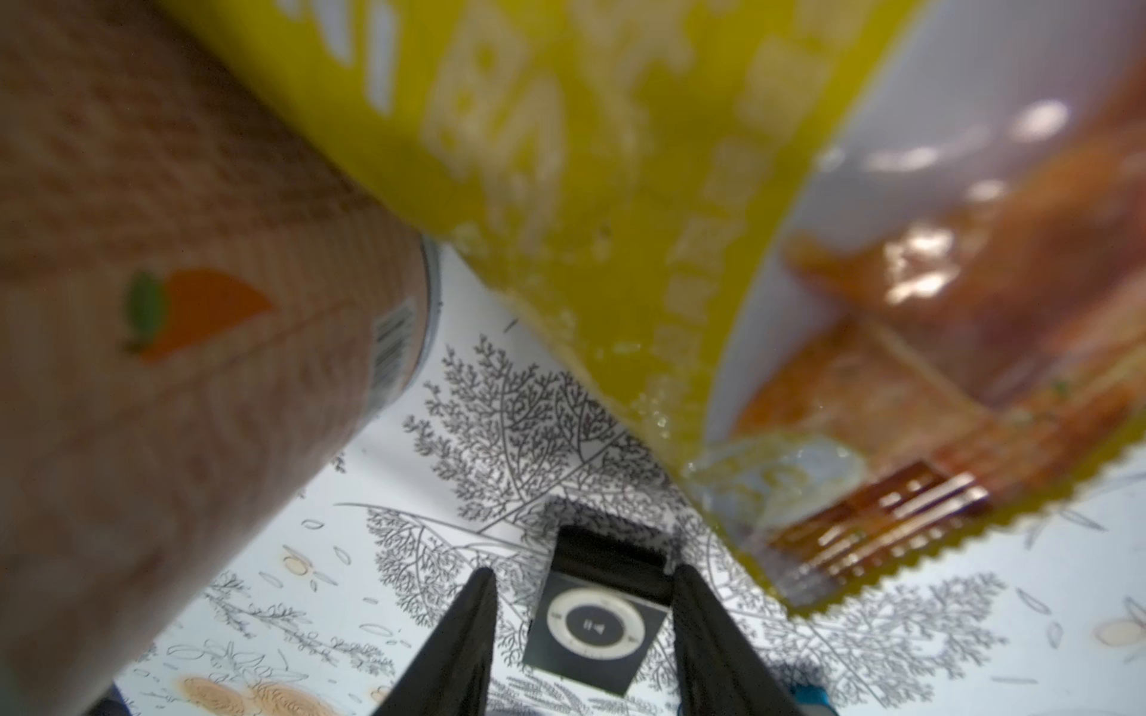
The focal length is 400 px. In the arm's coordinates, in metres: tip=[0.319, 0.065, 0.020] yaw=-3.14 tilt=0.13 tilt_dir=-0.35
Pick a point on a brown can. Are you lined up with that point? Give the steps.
Brown can: at (154, 373)
Where the gripper would land: (579, 583)
Gap right in the picture ≈ -0.030 m
Gap up in the picture ≈ 0.071 m
Picture right, in the arm's axes = (cos(yaw), sin(yaw)) = (cos(-3.14), sin(-3.14)) = (-1.000, -0.002)
Picture up, in the arm's axes = (-sin(yaw), cos(yaw)) = (0.002, -1.000)
Move = gap right × picture right + gap up × picture up = -0.030 × (-1.000, -0.002) + 0.071 × (0.002, -1.000) = (0.030, -0.071) m
Goal = tip + move = (0.319, 0.065) + (0.030, -0.071) = (0.349, -0.006) m
Length of the move = √(0.030² + (-0.071)²) = 0.077 m
Lined up (within 0.02 m)? 0.077 ≥ 0.02, so no
